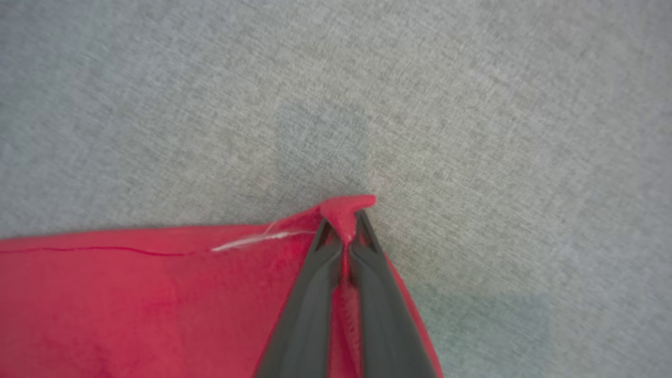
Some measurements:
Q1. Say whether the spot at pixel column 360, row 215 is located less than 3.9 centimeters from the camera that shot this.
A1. No

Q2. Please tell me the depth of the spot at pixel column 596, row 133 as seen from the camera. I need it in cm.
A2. The spot at pixel column 596, row 133 sits about 9.0 centimeters away.

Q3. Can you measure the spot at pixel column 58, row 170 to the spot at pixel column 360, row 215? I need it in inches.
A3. About 4.3 inches, straight-line.

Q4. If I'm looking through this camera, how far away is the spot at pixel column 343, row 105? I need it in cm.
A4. It's about 8.6 centimeters away.

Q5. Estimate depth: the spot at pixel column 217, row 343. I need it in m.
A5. It's about 0.091 meters away.

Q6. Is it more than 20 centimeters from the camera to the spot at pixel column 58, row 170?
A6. No

